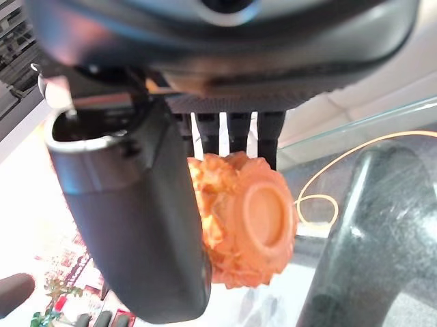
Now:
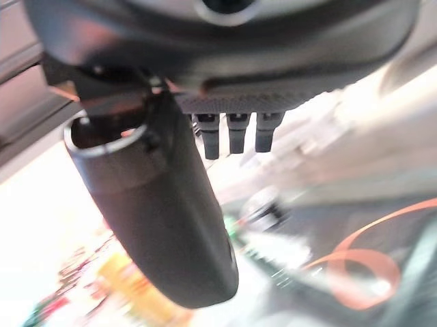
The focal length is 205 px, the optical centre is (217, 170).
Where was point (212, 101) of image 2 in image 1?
on the gripper
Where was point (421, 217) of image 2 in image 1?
[366, 151]
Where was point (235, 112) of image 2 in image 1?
on the gripper
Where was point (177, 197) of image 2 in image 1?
on the gripper
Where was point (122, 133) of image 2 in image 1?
moved
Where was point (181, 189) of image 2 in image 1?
on the gripper
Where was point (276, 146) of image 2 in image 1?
hidden
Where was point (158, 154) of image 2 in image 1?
on the gripper
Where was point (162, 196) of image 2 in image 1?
on the gripper
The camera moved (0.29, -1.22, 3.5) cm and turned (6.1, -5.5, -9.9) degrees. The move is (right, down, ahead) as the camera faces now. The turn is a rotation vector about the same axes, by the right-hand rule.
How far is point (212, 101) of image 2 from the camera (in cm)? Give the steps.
In image 1: it moves with the camera, so can't triangulate
Depth ≈ 7.1 cm
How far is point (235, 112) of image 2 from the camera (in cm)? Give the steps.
In image 1: it moves with the camera, so can't triangulate
Depth ≈ 8.0 cm
